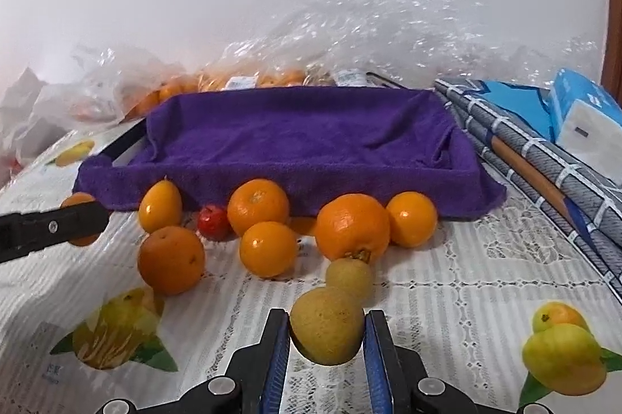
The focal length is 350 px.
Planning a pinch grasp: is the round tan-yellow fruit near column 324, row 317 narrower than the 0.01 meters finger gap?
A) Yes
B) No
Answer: B) No
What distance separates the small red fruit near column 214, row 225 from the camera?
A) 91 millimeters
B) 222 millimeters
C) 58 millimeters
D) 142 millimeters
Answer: B) 222 millimeters
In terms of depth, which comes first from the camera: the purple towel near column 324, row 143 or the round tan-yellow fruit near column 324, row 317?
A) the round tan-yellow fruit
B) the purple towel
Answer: A) the round tan-yellow fruit
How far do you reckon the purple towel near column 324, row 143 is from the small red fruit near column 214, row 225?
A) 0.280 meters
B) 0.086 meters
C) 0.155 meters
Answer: C) 0.155 meters
